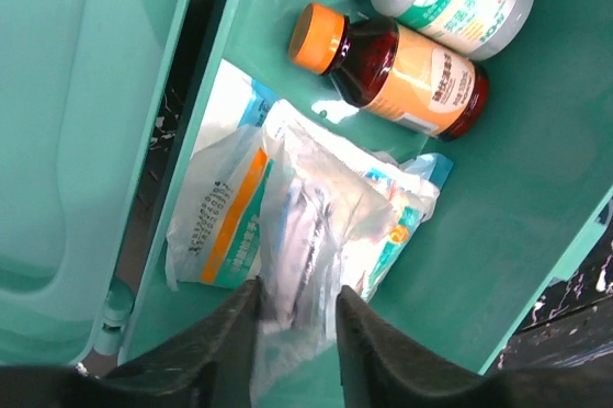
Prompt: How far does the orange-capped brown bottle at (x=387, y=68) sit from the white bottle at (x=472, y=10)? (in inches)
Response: About 2 in

